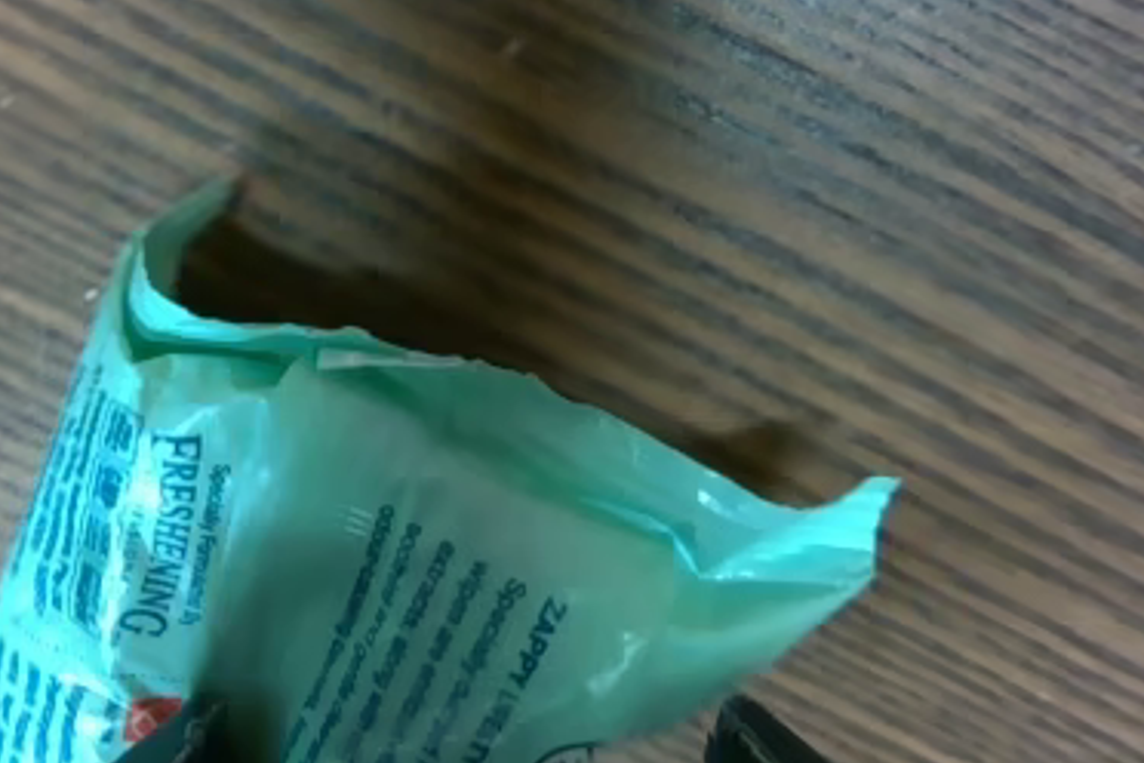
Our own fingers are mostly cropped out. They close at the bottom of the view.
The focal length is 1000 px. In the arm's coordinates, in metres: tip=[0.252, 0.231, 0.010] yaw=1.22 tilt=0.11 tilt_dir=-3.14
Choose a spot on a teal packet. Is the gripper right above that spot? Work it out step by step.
Teal packet: at (358, 539)
Going straight down, the gripper lands at: (465, 753)
Offset right in the picture ≈ -0.009 m
Offset up in the picture ≈ 0.024 m
Picture right, in the arm's axes = (cos(yaw), sin(yaw)) = (cos(1.22), sin(1.22)) = (0.344, 0.939)
Picture up, in the arm's axes = (-sin(yaw), cos(yaw)) = (-0.939, 0.344)
Move = offset right × picture right + offset up × picture up = -0.009 × (0.344, 0.939) + 0.024 × (-0.939, 0.344) = (-0.026, 0.000) m
Target = tip + move = (0.252, 0.231) + (-0.026, 0.000) = (0.226, 0.231) m
Distance to move = √((-0.026)² + 0.000²) = 0.026 m
Lined up (within 0.02 m)? 0.026 ≥ 0.02, so no
